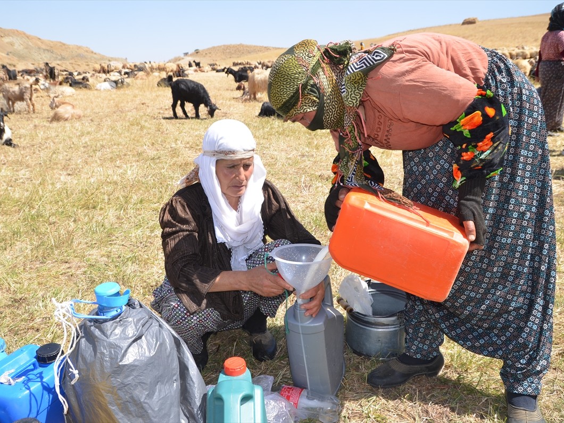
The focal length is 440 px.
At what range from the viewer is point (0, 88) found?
54.6ft

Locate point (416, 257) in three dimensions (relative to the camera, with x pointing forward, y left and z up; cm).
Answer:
(152, -46, -16)

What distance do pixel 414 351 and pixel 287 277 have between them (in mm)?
821

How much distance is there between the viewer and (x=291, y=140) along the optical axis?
7.23 m

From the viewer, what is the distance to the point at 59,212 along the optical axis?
13.7ft

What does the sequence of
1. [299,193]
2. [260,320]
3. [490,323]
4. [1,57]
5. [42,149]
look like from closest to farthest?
1. [490,323]
2. [260,320]
3. [299,193]
4. [42,149]
5. [1,57]

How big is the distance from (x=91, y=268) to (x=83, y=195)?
1.67 m

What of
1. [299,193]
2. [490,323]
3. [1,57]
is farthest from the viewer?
[1,57]

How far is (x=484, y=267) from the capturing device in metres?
1.82

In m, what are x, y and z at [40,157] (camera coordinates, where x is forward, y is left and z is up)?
(6.50, 3.64, 0.82)

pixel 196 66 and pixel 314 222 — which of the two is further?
pixel 196 66

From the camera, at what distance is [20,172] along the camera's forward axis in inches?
223

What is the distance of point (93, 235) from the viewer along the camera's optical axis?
12.2 feet

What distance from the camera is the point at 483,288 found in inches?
72.4

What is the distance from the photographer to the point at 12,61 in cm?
4715

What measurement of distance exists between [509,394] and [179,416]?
1.38 m

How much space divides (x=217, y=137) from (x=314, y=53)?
60 cm

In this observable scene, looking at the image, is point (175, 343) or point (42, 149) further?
point (42, 149)

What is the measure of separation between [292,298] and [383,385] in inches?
38.5

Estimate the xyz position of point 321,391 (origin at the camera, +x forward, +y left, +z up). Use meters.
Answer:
(2.01, -0.18, -0.82)

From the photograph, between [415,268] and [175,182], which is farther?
[175,182]

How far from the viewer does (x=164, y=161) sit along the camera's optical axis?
6.13 meters

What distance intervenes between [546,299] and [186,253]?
1.54 metres
